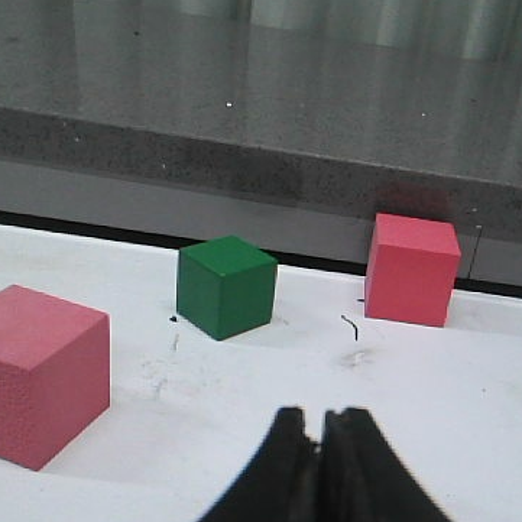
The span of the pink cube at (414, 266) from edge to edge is 6.5 cm.
